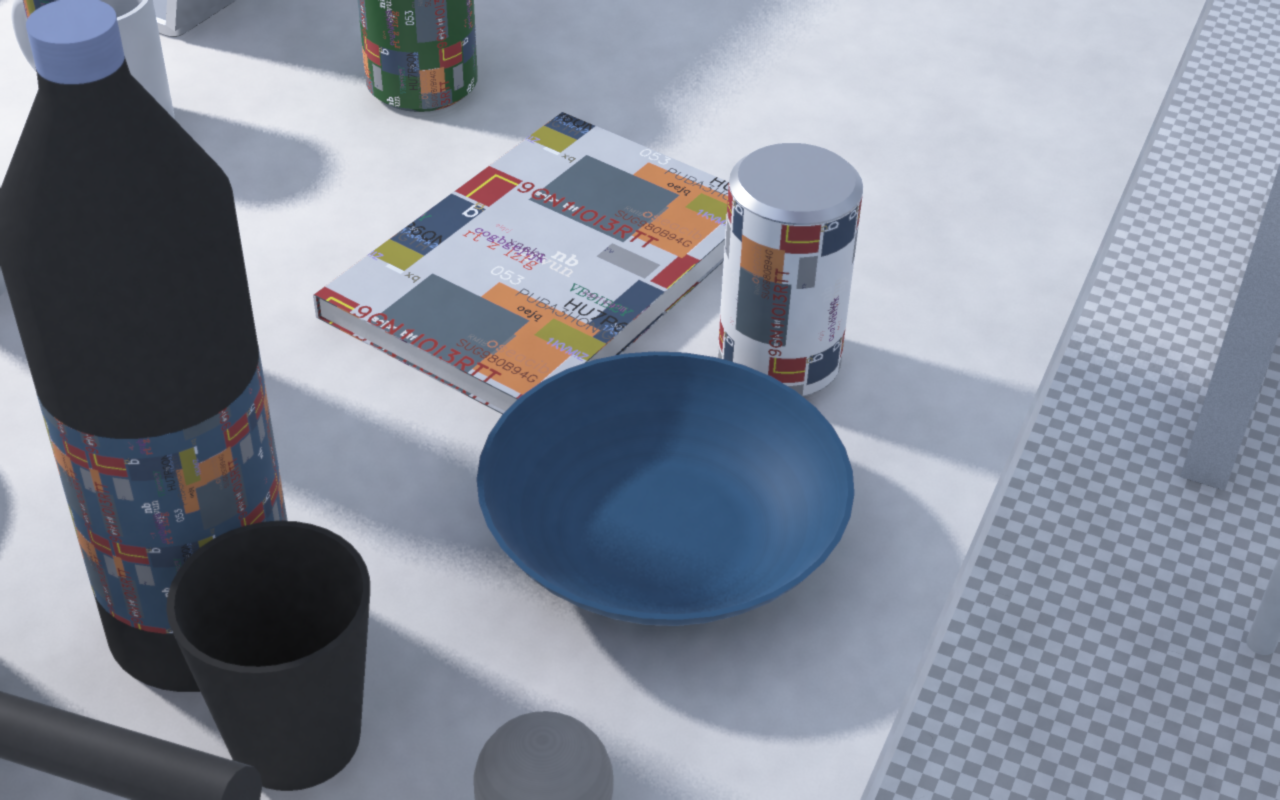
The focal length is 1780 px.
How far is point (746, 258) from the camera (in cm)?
87.8
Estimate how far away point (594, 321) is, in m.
0.951
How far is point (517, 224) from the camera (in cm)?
101.3
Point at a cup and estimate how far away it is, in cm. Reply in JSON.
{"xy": [272, 621], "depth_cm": 76.1}
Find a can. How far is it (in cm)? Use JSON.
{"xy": [789, 263], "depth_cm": 86.8}
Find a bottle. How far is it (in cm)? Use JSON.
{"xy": [133, 330], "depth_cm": 64.6}
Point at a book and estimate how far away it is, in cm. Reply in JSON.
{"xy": [536, 263], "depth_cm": 98.7}
